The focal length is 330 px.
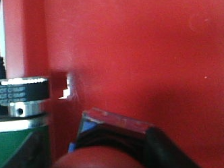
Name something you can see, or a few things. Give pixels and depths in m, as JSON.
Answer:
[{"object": "tray", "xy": [181, 33], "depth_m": 0.251}]

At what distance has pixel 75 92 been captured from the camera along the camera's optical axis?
0.809 feet

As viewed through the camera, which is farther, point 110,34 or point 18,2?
point 110,34

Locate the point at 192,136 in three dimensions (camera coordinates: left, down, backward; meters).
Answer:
(-0.059, 0.038, -0.249)

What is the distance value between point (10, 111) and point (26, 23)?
2.76 inches

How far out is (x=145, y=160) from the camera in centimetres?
11.1

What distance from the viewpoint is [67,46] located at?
0.246 metres

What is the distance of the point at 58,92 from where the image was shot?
245mm

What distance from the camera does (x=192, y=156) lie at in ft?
0.815

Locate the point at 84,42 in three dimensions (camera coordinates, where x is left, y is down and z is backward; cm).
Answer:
(2.1, -3.1, -24.8)

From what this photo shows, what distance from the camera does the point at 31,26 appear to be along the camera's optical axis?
0.231 metres

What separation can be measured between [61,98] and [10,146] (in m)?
0.071

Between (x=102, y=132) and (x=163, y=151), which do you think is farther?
(x=102, y=132)

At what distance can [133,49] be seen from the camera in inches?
9.82

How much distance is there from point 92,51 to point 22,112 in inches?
3.37

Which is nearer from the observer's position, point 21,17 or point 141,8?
point 21,17

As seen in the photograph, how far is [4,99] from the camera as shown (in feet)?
0.586

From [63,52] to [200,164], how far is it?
13.0 centimetres
